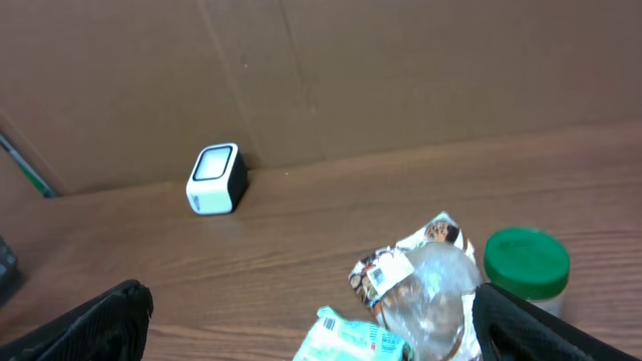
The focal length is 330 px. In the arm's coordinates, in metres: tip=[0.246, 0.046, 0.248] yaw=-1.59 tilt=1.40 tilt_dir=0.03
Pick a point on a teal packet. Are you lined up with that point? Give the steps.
Teal packet: at (342, 340)
Going straight down, the gripper lands: below the picture
Gap right in the picture ≈ -0.035 m
Gap up in the picture ≈ 0.117 m
Picture right, in the arm's axes = (cos(yaw), sin(yaw)) = (cos(-1.59), sin(-1.59)) = (-0.019, -1.000)
Picture up, in the arm's axes = (-sin(yaw), cos(yaw)) = (1.000, -0.019)
Move = gap right × picture right + gap up × picture up = -0.035 × (-0.019, -1.000) + 0.117 × (1.000, -0.019) = (0.118, 0.033) m
New position = tip + move = (0.246, 0.046) + (0.118, 0.033) = (0.364, 0.079) m
Length of the move = √(0.118² + 0.033²) = 0.123 m
Lined up (within 0.02 m)? 0.123 ≥ 0.02, so no
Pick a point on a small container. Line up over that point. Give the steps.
Small container: at (527, 257)
Going straight down, the gripper lands: below the picture
Gap right in the picture ≈ 0.144 m
Gap up in the picture ≈ 0.138 m
Picture right, in the arm's axes = (cos(yaw), sin(yaw)) = (cos(-1.59), sin(-1.59)) = (-0.019, -1.000)
Picture up, in the arm's axes = (-sin(yaw), cos(yaw)) = (1.000, -0.019)
Move = gap right × picture right + gap up × picture up = 0.144 × (-0.019, -1.000) + 0.138 × (1.000, -0.019) = (0.135, -0.147) m
New position = tip + move = (0.246, 0.046) + (0.135, -0.147) = (0.381, -0.101) m
Length of the move = √(0.135² + (-0.147)²) = 0.200 m
Lined up already (within 0.02 m)? 0.200 ≥ 0.02, so no
